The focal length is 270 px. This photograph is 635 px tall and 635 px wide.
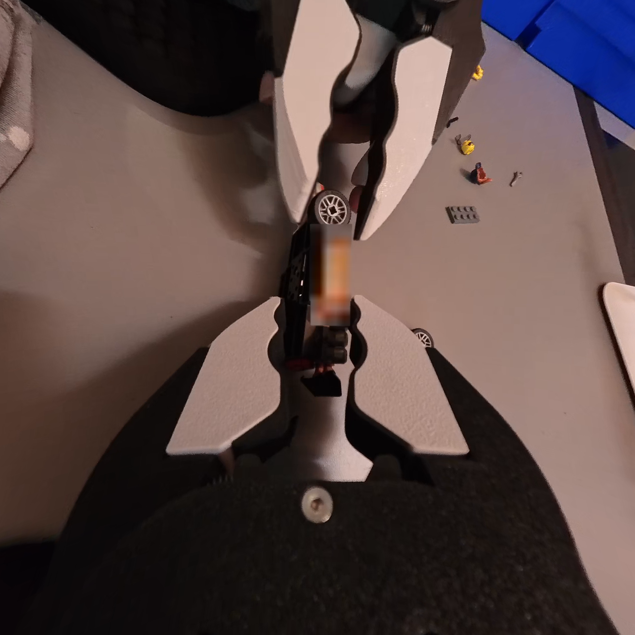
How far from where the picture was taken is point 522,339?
0.22m

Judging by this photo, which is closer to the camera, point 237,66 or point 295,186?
point 295,186

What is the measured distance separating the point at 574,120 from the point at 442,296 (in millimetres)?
429

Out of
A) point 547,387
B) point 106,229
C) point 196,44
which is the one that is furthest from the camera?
point 547,387

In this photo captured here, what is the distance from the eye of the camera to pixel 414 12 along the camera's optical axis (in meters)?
0.12

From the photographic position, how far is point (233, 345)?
0.310 feet

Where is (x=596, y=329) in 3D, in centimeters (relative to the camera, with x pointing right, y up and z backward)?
(27.3, -1.2, -26.1)

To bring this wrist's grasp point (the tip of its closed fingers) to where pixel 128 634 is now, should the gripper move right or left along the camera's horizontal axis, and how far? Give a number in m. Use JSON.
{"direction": "left", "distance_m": 0.026}

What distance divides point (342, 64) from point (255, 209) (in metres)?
0.09

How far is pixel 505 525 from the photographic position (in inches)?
1.97

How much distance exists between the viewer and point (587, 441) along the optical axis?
215mm

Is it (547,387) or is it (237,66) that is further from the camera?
(547,387)

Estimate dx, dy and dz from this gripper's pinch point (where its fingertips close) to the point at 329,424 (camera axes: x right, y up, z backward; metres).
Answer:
(0.007, -0.069, -0.008)

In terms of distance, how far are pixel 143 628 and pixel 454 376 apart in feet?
0.28

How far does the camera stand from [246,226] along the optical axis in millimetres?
170

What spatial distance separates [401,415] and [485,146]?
0.35 m

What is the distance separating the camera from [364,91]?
156 millimetres

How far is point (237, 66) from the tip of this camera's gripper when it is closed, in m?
0.18

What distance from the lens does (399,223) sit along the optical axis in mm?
215

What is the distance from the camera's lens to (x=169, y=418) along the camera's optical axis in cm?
6.9

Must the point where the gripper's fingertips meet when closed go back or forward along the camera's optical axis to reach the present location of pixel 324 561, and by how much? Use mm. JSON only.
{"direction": "back", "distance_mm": 101}

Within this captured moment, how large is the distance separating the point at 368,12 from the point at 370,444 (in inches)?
7.24

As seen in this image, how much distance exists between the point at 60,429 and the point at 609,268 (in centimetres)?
49.1

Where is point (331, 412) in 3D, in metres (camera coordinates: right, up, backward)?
(0.008, -0.055, -0.154)

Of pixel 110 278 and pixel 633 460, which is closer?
pixel 110 278

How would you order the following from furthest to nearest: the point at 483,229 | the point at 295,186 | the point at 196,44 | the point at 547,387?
1. the point at 483,229
2. the point at 547,387
3. the point at 196,44
4. the point at 295,186

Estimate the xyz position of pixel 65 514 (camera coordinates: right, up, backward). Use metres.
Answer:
(-0.101, -0.079, -0.107)
